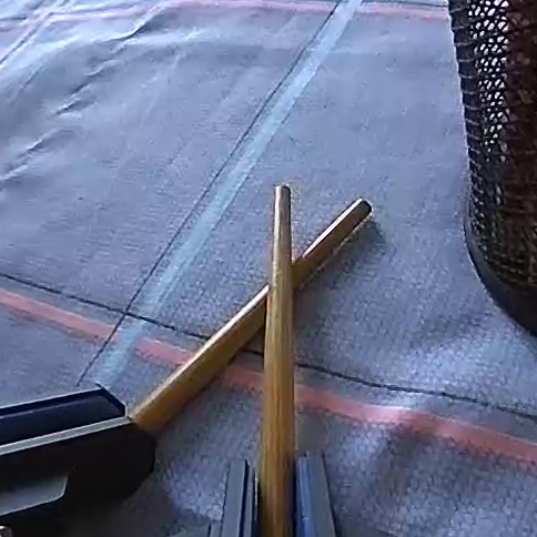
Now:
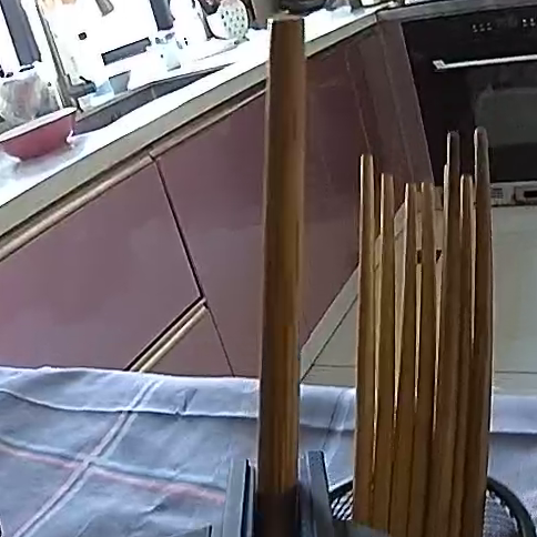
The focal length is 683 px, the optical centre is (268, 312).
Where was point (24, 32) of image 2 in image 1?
out of view
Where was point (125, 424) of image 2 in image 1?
out of view
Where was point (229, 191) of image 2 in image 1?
out of view
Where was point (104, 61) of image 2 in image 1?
out of view
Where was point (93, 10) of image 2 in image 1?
out of view
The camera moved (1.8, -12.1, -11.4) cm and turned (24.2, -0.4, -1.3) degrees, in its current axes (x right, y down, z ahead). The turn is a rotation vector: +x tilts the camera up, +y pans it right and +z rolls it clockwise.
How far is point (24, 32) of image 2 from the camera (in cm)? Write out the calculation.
In image 1: out of view, so can't triangulate
Estimated depth ≈ 178.1 cm
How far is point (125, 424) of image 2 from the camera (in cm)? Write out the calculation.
In image 1: out of view, so can't triangulate
Estimated depth ≈ 49.4 cm
